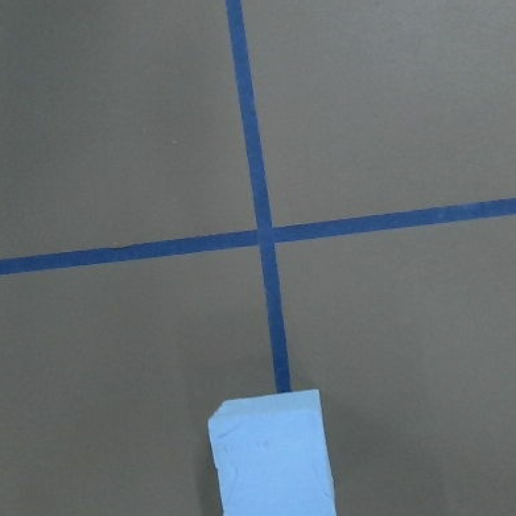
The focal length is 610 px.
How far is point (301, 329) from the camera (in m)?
0.374
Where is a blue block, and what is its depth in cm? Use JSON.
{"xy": [268, 440], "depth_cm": 31.0}
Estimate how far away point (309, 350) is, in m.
0.373
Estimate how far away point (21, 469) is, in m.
0.388
